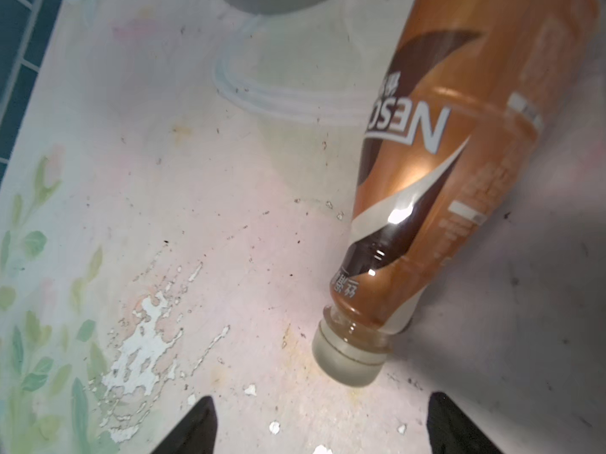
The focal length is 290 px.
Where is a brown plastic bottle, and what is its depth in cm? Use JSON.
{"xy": [486, 59], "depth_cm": 8.2}
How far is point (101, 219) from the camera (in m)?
0.26
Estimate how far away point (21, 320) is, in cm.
29.6
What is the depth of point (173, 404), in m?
0.19
